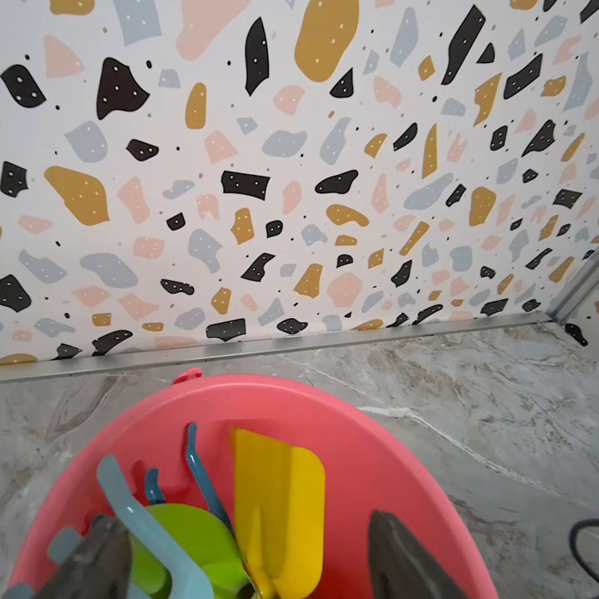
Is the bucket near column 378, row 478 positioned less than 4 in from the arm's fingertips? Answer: No.
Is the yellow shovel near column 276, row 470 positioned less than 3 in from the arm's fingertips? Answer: No.
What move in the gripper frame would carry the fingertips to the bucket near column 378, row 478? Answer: Right 3.0 in; down 3.6 in; forward 3.9 in.
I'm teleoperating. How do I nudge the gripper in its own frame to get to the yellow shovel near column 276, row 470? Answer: Right 0.6 in; down 2.8 in; forward 3.4 in.
